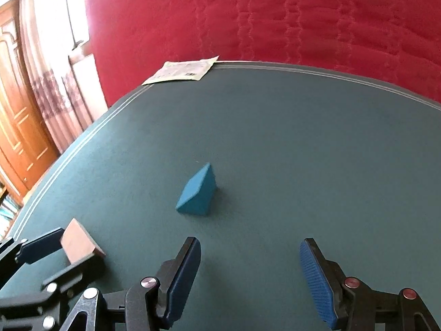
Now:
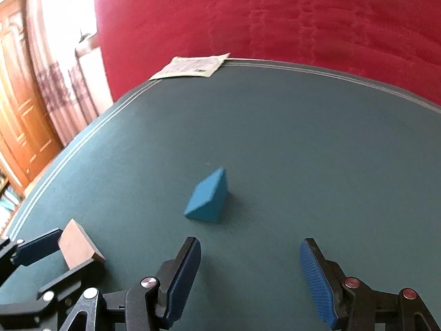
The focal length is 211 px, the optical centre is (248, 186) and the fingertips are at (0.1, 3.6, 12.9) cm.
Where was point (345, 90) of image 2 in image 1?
[337, 89]
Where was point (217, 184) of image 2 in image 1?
[204, 178]
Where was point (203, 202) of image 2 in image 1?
[190, 196]
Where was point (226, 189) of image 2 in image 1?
[214, 184]
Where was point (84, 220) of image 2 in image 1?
[84, 220]
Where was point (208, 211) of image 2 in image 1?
[197, 204]
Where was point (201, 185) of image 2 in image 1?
[191, 181]
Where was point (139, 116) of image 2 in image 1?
[134, 120]
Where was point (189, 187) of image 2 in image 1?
[180, 184]
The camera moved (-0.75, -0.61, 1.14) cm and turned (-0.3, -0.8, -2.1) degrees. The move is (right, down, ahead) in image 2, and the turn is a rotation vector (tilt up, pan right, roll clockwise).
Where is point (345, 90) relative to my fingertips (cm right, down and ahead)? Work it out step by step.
In image 1: (337, 89)
Lens distortion: too large to triangulate
Depth ≈ 26.1 cm
Right of the camera ≈ 14.1 cm
Down from the camera ≈ -14.0 cm
From the fingertips = (right, down, depth) - fingertips = (14.1, -14.0, 26.1) - (0.1, 3.6, 12.9) = (14.0, -17.6, 13.2) cm
If I closed now, would that point be between the fingertips? no
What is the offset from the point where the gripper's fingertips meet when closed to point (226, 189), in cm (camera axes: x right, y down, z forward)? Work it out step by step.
In image 1: (214, 184)
Lens distortion: small
Corrected for the turn = (214, 184) rotated by (0.3, 0.8, 2.1) degrees = (217, 182)
Shift in x = 217 - 226 = -9 px, too small to triangulate
Depth ≈ 15.2 cm
Right of the camera = (x - centre x) × depth / focal length = (226 - 248) × 15.2 / 211 = -1.6 cm
Down from the camera = (y - centre y) × depth / focal length = (189 - 186) × 15.2 / 211 = 0.2 cm
From the fingertips = (right, down, depth) - fingertips = (-1.6, 0.2, 15.2) - (0.1, 3.6, 12.9) = (-1.7, -3.4, 2.3) cm
If I closed now, would that point be between the fingertips? no
